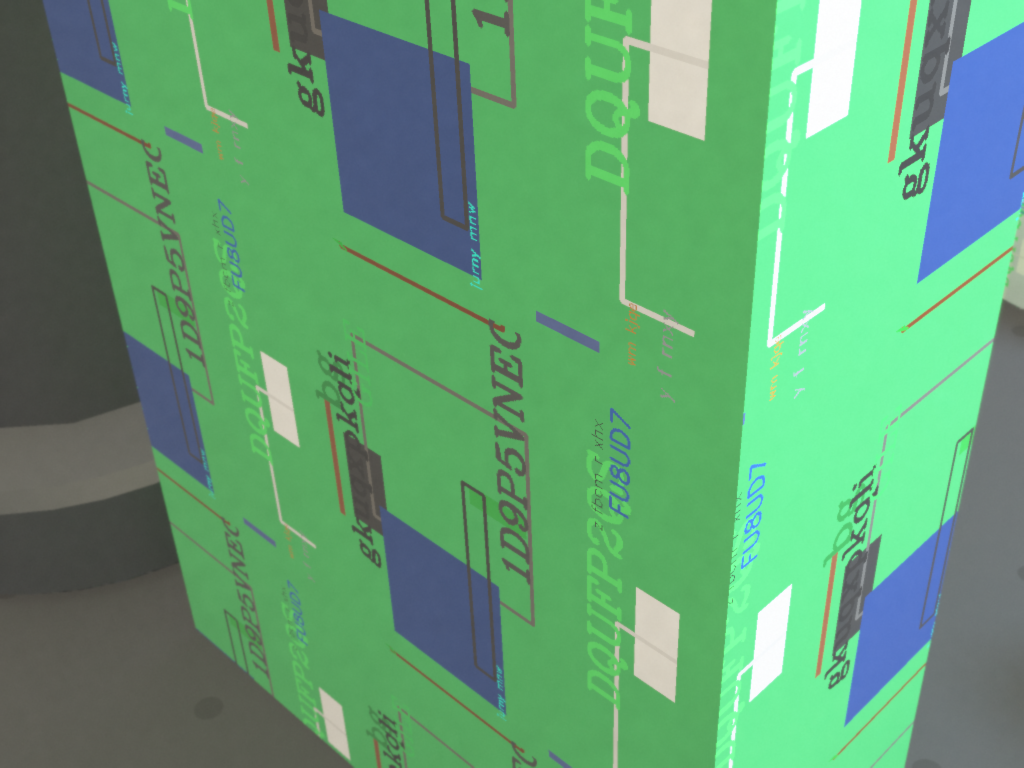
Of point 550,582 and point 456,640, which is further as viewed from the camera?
point 456,640

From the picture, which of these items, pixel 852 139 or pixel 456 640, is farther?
pixel 456 640

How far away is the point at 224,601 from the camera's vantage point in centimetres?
31.0

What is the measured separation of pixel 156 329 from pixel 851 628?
14.7 centimetres

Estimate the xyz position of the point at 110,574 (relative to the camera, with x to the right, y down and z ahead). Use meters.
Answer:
(-0.103, 0.049, 0.342)

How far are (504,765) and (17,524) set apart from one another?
15.1 cm

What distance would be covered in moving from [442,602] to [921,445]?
85mm

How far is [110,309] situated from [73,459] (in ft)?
0.128

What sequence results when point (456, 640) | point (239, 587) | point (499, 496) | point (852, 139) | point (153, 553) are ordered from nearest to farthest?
point (852, 139)
point (499, 496)
point (456, 640)
point (239, 587)
point (153, 553)

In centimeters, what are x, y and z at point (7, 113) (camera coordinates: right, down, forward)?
(-11.4, -6.1, 30.0)

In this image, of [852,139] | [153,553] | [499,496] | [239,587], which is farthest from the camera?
[153,553]

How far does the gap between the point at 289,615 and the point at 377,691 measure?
0.095 feet

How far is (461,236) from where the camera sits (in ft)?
0.593

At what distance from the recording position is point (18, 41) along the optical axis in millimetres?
294

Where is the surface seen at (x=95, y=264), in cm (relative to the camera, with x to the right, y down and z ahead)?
(-10.3, -2.9, 32.9)

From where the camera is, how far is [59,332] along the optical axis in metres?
0.333

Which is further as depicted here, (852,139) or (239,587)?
(239,587)

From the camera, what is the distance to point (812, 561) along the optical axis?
0.189 metres

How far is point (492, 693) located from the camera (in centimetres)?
23.3

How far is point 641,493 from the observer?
0.177m

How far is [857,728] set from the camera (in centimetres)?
23.4

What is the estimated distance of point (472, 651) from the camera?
23.2 cm

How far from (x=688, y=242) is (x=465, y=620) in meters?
0.100
